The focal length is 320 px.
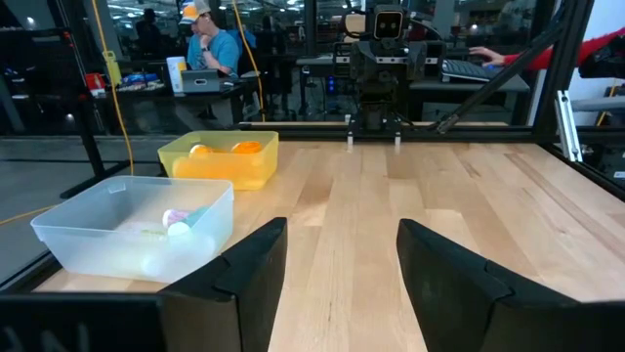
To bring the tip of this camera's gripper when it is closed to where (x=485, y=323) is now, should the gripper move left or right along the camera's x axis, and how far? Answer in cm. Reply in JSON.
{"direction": "right", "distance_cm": 2.2}

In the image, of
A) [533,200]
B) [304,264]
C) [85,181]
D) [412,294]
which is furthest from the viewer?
[85,181]

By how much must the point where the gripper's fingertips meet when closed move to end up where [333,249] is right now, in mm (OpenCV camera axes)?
(12, 66, 272)

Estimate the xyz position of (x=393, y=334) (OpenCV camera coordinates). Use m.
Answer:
(0.067, 0.134, 0.271)

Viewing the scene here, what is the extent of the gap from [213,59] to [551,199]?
2263 millimetres

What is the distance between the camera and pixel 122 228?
17.11 inches

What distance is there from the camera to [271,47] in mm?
3063

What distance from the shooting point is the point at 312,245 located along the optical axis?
38.9 cm

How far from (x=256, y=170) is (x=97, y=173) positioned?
10.263 ft

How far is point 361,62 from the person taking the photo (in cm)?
53.1

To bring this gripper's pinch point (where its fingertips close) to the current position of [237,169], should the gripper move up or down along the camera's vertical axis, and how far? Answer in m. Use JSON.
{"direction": "up", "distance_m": 0.035}

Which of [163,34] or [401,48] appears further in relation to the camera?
[163,34]

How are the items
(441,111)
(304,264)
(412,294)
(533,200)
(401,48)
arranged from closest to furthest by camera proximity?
(412,294) < (304,264) < (533,200) < (401,48) < (441,111)

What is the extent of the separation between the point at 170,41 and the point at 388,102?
322.7 cm

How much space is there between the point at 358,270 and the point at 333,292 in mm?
43

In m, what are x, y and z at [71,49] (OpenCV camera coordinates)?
(-1.603, -0.855, 2.058)

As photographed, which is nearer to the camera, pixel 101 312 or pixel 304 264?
pixel 101 312

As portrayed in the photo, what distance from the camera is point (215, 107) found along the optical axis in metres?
2.208

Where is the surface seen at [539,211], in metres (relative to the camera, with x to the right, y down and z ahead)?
(0.316, 0.045, 0.441)

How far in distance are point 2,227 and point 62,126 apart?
1634mm

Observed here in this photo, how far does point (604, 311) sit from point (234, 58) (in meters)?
2.509

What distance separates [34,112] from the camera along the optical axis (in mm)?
3514

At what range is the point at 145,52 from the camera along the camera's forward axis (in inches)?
128.65

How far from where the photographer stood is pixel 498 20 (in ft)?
7.924

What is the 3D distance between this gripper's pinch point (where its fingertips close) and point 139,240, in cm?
27.9

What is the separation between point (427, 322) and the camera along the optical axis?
0.275 feet

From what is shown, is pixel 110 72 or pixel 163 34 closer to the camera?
pixel 110 72
